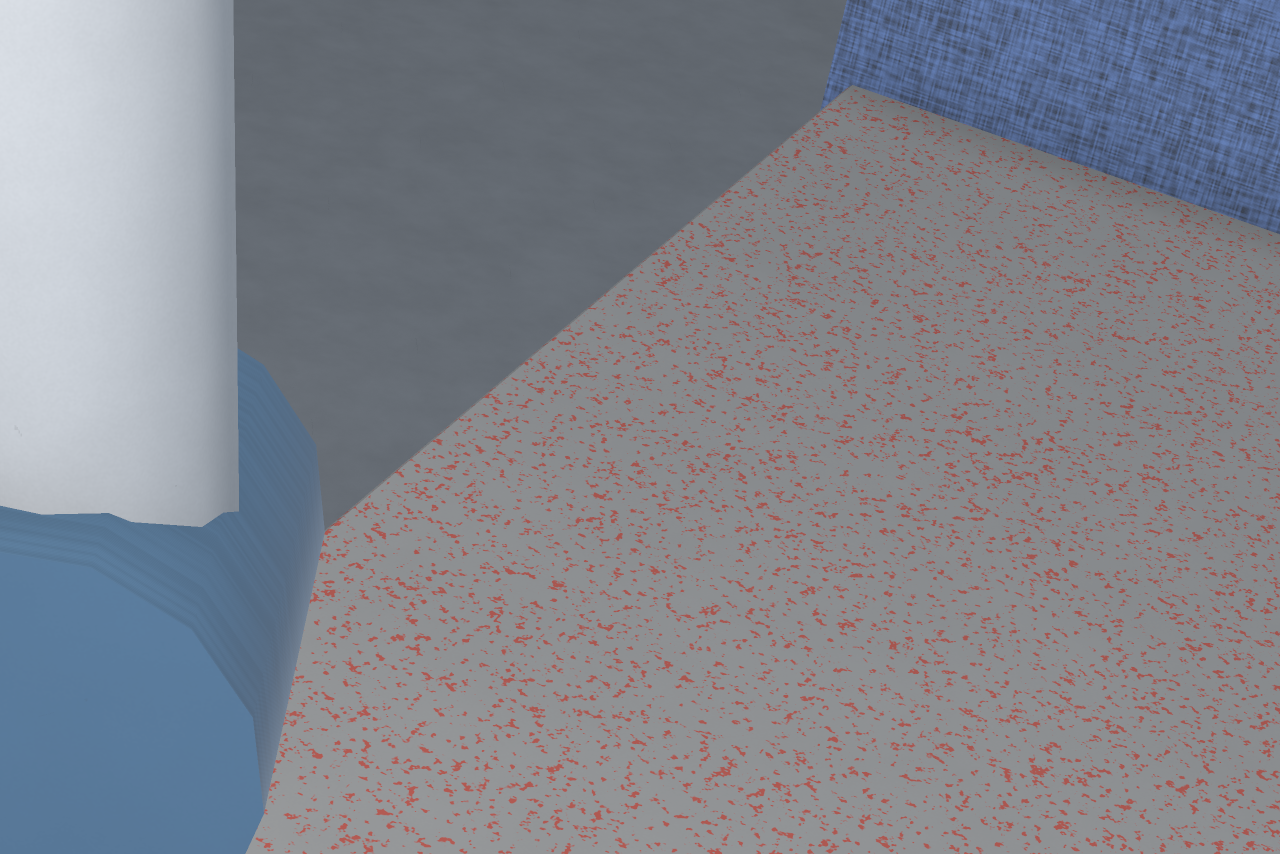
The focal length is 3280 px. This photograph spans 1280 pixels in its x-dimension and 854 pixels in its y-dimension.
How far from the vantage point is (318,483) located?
731 millimetres

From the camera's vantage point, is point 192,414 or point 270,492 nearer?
point 192,414

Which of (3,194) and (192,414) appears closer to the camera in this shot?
(3,194)

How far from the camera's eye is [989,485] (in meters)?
1.184

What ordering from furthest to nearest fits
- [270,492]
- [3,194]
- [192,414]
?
[270,492], [192,414], [3,194]

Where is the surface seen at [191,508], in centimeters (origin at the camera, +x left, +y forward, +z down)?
(8.9, 64.9, 1.6)

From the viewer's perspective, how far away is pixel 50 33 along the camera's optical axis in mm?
586

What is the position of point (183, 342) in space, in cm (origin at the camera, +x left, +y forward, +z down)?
(8.8, 63.1, -1.6)

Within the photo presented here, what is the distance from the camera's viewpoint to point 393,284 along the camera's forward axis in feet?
8.897

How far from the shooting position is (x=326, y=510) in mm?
2378

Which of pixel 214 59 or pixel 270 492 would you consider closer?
pixel 214 59

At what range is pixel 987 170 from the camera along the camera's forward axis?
1.437m

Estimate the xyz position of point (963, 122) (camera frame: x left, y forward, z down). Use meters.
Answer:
(-0.146, 1.478, -0.137)

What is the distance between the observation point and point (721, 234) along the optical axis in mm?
1325

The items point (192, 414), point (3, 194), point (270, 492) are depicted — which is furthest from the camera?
point (270, 492)

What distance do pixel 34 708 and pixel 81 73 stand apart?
0.127m

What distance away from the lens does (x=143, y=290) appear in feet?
2.028

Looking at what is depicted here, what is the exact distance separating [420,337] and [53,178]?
204.2cm

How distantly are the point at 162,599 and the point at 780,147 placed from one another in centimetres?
81.8

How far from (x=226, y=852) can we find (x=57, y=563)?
7.2 centimetres

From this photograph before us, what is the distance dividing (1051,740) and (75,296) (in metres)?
0.507

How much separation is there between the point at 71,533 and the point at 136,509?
0.053 ft

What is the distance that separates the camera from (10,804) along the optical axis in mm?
644
